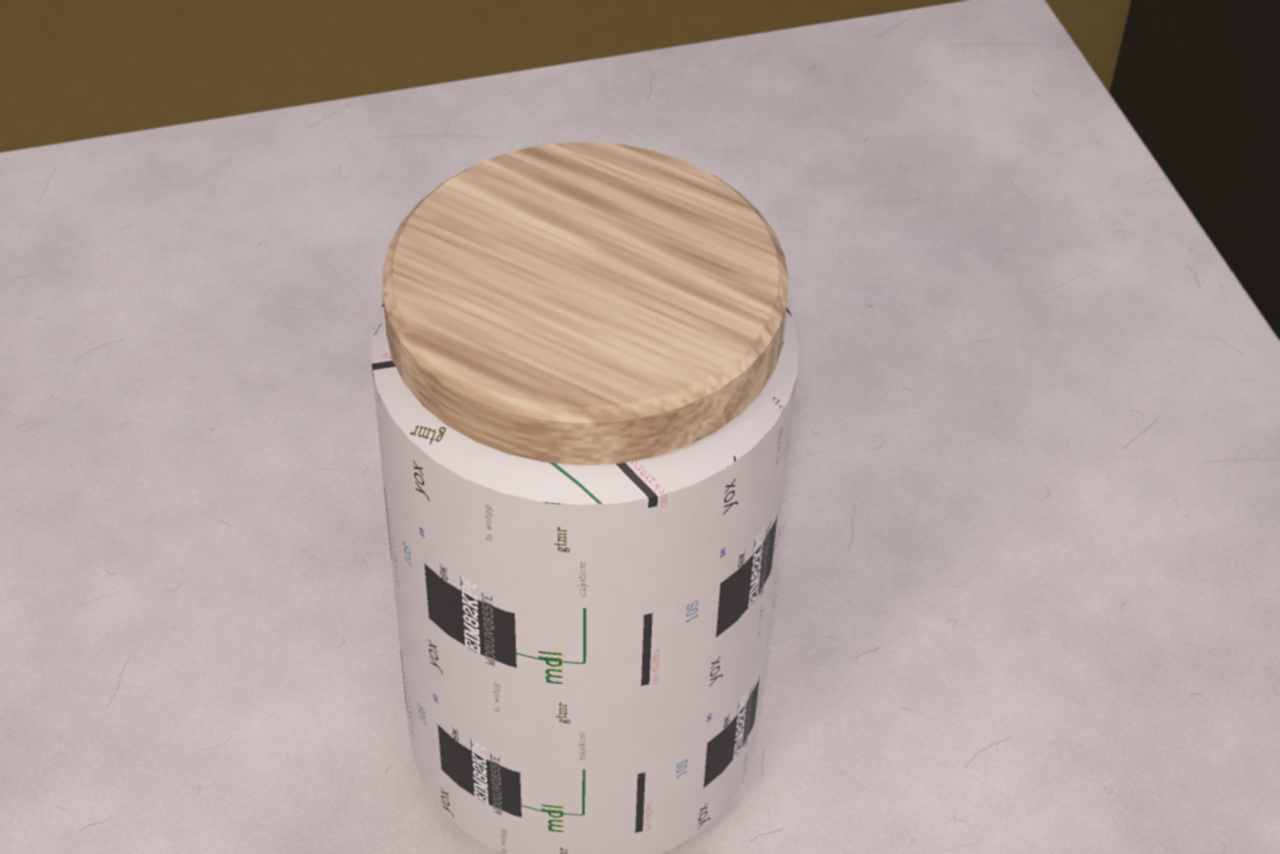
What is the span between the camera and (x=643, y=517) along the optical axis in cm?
38.1

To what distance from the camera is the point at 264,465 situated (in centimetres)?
55.5

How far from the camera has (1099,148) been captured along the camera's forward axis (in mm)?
651

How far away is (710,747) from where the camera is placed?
0.452 meters

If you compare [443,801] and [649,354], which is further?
[443,801]

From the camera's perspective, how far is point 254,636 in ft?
1.696

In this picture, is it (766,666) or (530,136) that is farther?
(530,136)

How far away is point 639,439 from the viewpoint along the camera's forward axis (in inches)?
14.59

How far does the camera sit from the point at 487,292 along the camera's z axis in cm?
38.4

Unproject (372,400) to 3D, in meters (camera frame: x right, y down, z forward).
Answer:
(-0.073, -0.007, 0.572)

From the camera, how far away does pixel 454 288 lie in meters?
0.384

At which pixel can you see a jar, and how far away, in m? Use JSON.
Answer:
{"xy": [584, 491], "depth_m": 0.376}

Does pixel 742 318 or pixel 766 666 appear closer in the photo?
pixel 742 318

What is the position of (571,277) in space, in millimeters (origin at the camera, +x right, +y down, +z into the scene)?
(-13, -27, 387)

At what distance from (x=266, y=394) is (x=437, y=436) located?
200mm

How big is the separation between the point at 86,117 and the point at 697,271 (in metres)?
1.616

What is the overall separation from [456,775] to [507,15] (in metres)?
1.633
